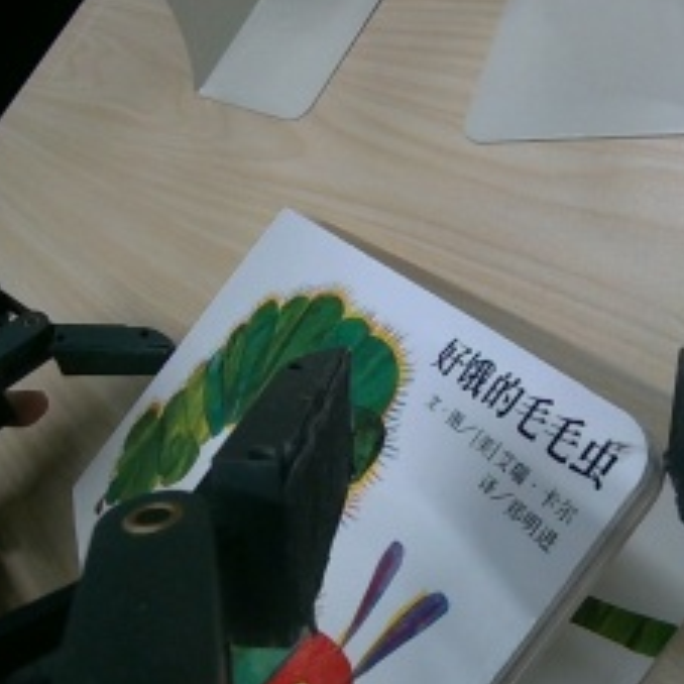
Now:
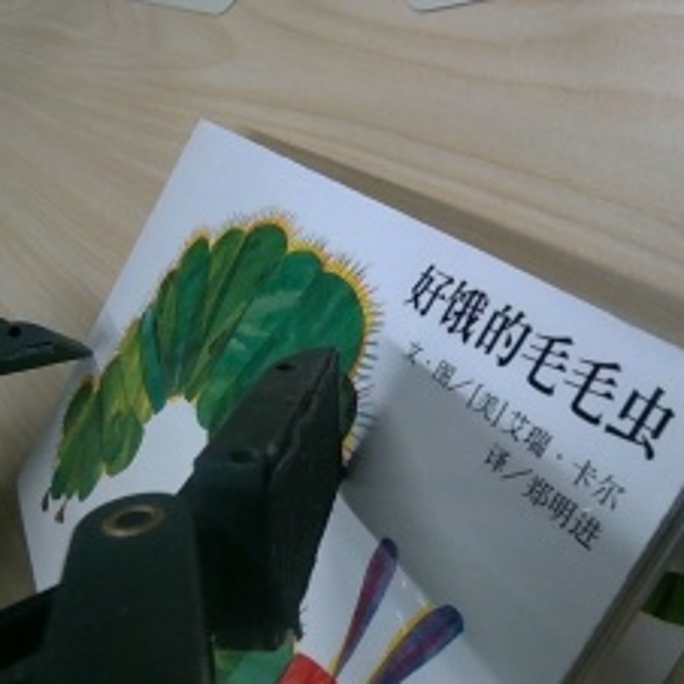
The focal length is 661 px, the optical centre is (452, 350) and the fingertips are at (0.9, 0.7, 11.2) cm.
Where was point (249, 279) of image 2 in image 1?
[308, 337]
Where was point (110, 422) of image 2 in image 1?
[169, 442]
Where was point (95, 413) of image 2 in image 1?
[156, 434]
